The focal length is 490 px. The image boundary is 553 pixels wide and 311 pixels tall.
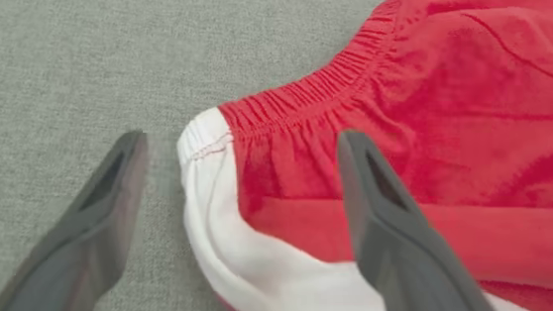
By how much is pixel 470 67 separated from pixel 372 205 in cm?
13.8

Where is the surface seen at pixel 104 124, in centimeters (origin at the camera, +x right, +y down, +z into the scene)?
(-6.6, -1.2, 18.3)

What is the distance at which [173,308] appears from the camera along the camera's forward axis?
5.96 inches

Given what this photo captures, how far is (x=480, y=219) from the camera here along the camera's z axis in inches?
6.00

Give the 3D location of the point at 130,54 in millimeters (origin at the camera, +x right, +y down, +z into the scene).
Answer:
(-65, -44, 208)

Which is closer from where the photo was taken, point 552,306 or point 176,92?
point 552,306

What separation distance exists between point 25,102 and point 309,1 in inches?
6.37

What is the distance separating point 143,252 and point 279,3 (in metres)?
0.161

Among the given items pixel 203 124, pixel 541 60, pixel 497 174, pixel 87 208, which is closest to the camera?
pixel 87 208

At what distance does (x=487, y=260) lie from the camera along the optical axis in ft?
0.484

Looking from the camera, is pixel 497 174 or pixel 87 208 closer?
pixel 87 208

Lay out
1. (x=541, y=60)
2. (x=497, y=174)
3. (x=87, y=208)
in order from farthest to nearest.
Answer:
(x=541, y=60), (x=497, y=174), (x=87, y=208)

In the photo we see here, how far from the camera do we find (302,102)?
6.41 inches

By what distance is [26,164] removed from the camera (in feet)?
0.544

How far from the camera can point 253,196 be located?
14.7 cm

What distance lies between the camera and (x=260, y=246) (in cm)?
13.8

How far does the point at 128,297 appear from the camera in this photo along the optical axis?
0.492 feet

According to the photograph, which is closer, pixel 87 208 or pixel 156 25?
pixel 87 208

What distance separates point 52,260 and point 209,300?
88mm

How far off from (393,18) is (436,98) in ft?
0.130

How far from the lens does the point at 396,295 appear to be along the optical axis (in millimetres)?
80

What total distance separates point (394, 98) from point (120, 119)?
10.5 cm

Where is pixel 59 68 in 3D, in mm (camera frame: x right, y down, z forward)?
(-91, -36, 194)
